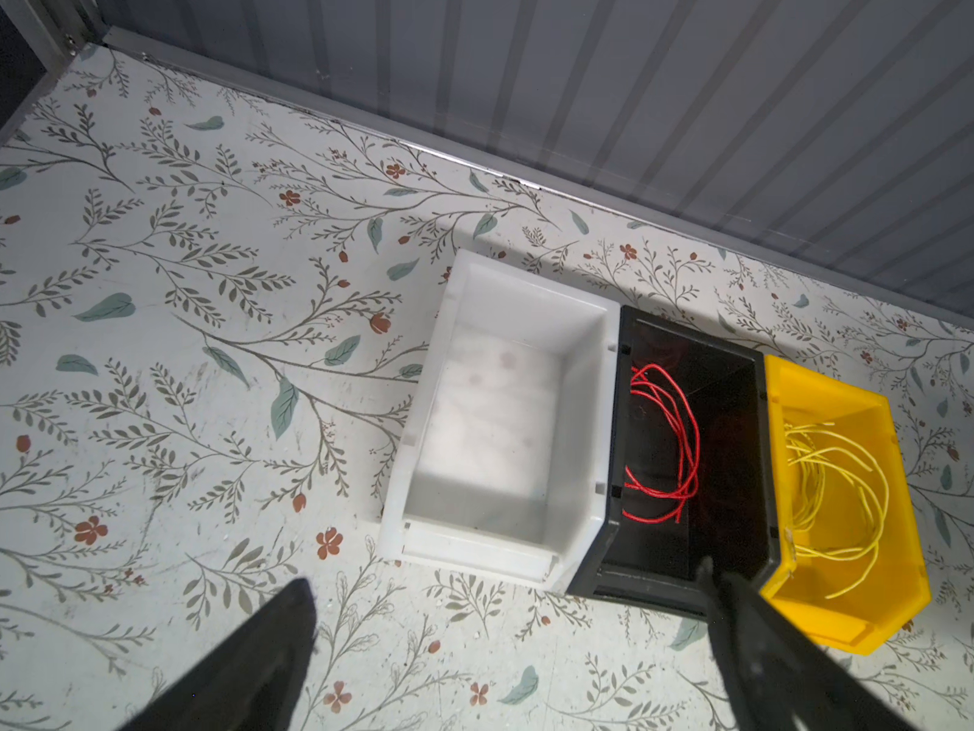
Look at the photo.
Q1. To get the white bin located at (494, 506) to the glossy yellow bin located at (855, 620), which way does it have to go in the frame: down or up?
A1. Down

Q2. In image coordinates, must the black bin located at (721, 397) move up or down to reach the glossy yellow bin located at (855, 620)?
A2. Down

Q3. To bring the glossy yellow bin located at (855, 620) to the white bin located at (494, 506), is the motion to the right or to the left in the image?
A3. Left

